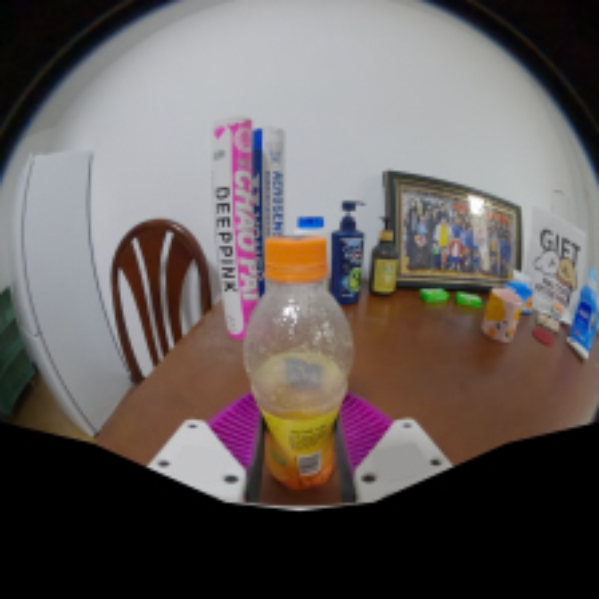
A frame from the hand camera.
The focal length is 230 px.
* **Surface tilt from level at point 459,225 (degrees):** 79
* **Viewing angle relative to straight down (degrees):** 68
